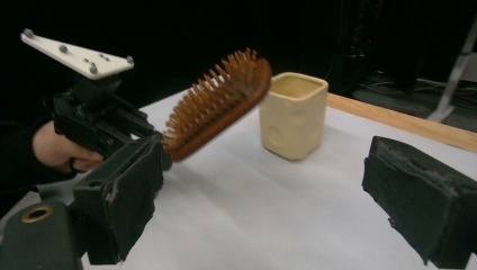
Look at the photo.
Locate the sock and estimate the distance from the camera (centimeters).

No sock in this image.

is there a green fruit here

No.

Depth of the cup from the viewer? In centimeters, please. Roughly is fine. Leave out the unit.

33

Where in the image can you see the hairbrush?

(217, 110)

